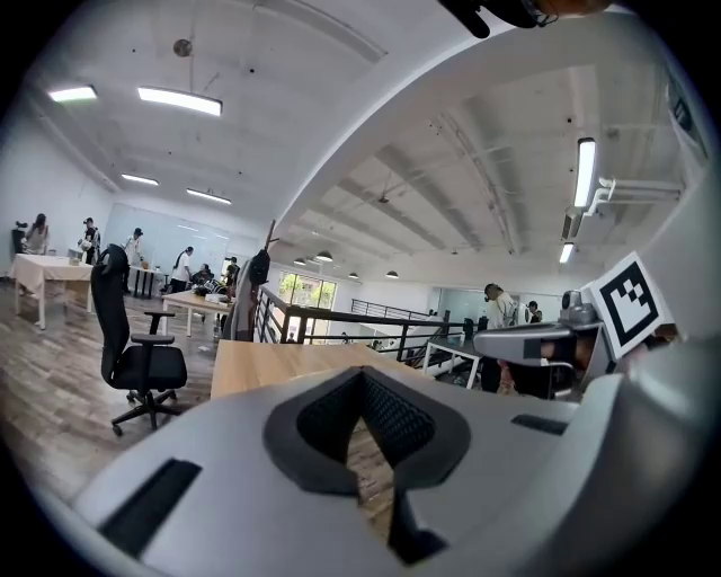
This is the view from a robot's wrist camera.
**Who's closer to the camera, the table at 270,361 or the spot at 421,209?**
table at 270,361

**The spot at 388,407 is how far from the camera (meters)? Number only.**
0.07

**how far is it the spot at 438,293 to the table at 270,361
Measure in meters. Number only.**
6.55

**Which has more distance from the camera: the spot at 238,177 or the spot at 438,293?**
spot at 438,293

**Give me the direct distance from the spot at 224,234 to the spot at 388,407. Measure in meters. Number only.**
5.80

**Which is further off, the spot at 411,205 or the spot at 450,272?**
spot at 450,272

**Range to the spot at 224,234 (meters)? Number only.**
4.04

